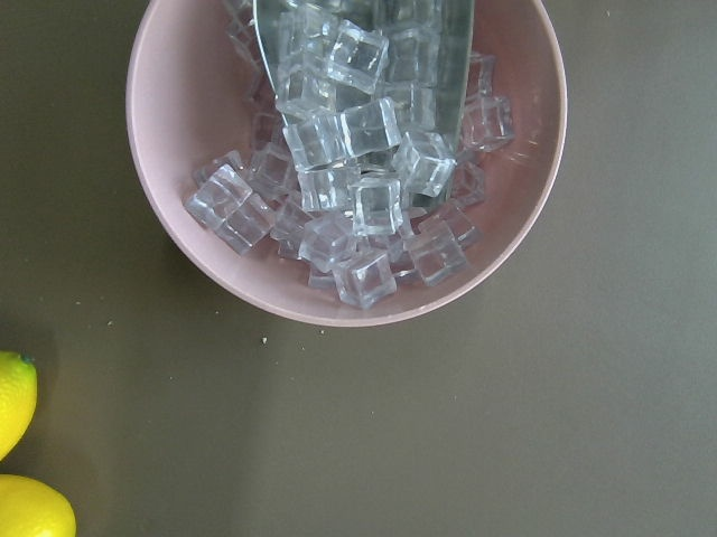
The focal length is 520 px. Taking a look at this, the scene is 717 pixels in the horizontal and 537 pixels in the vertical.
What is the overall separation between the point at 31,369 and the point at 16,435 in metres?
0.038

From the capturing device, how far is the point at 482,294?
339 mm

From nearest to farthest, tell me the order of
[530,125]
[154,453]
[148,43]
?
[148,43] < [530,125] < [154,453]

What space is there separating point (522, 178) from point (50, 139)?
0.288 meters

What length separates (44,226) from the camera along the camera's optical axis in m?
0.329

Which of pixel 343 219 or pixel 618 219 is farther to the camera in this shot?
pixel 618 219

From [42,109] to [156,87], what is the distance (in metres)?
0.132

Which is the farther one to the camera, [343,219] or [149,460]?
[149,460]

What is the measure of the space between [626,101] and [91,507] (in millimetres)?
437

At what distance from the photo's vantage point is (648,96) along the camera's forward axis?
0.336m

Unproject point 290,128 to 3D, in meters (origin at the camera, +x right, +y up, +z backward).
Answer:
(-0.033, 0.067, -0.248)

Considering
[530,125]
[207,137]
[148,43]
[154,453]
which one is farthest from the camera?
[154,453]

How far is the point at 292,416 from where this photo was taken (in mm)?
338

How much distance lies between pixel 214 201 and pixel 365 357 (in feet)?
0.465

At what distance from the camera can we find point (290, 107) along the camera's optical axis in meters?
0.246

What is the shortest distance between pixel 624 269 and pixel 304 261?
210 mm

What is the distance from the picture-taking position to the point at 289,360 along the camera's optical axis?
33.7 cm

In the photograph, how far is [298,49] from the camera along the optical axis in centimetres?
24.3

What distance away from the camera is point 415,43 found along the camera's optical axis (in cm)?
24.2

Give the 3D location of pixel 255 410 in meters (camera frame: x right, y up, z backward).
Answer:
(-0.068, -0.093, -0.337)

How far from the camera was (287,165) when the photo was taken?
275mm

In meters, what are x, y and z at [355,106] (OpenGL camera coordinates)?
(-0.002, 0.075, -0.244)

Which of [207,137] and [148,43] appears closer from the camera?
[148,43]
